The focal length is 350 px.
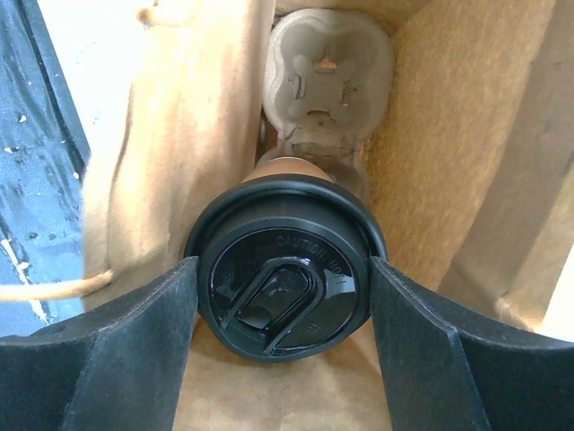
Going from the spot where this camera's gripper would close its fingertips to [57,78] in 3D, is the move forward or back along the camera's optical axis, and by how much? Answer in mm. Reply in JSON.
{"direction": "forward", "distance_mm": 103}

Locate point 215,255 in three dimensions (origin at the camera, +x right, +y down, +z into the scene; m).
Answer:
(-0.027, 0.014, 0.134)

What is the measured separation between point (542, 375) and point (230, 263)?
106 millimetres

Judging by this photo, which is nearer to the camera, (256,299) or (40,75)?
(256,299)

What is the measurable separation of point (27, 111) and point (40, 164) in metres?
0.038

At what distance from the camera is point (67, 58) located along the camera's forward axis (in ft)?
0.818

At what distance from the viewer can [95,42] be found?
255mm

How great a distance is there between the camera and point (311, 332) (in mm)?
147

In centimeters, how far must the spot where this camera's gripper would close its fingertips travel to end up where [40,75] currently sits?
23.3

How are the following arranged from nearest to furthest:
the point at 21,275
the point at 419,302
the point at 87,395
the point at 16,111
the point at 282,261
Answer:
the point at 87,395, the point at 419,302, the point at 282,261, the point at 16,111, the point at 21,275

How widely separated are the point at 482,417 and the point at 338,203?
8.7cm

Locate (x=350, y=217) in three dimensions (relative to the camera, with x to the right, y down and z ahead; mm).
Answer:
(25, -1, 141)

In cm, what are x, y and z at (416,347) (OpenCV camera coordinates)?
(3.3, 3.3, 9.0)

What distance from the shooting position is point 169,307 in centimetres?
10.6

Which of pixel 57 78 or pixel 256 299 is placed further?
pixel 57 78

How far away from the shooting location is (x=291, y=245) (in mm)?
135

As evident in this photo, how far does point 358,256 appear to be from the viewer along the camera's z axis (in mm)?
133

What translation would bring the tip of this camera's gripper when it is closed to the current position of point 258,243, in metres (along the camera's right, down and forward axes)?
(-0.010, -0.010, -0.014)

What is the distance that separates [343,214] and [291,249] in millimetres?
25

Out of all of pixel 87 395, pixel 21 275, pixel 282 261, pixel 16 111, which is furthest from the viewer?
pixel 21 275

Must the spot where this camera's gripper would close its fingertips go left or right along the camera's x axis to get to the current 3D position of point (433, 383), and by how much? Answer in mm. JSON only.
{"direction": "right", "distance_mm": 35}

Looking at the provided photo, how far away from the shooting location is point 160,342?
9.9 cm

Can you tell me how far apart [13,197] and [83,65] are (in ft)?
0.365

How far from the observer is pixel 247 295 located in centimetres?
14.1

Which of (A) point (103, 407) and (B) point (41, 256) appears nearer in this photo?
(A) point (103, 407)

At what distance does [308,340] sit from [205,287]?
1.93 inches

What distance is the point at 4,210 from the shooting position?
0.849ft
